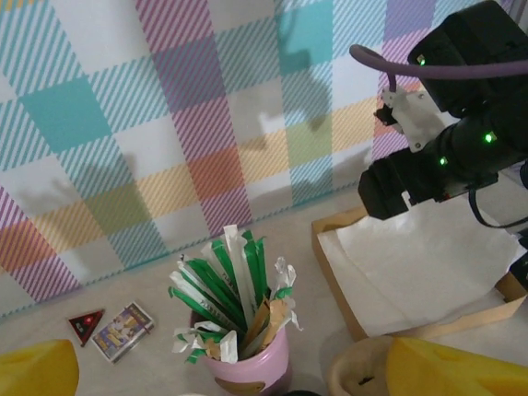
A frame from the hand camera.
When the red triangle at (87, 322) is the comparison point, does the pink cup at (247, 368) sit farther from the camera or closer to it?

Closer.

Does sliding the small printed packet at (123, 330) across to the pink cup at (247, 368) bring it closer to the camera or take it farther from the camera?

Closer.

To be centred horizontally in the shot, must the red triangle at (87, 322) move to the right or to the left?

Right.

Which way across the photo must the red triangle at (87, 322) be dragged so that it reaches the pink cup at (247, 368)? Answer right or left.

Right.

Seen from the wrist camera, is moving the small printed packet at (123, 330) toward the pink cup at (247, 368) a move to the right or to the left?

Right.

